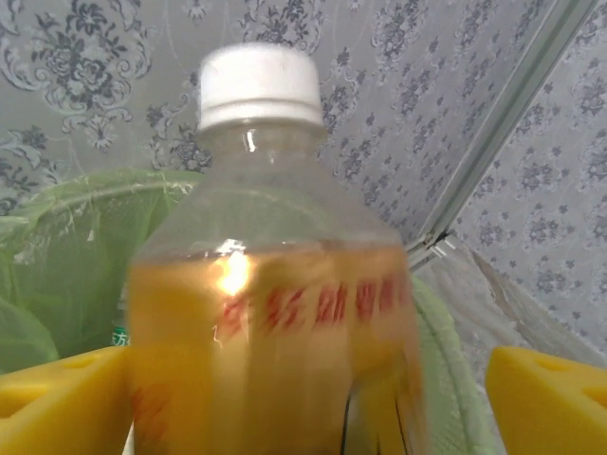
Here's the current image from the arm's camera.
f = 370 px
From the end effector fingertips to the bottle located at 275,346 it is 3 cm.
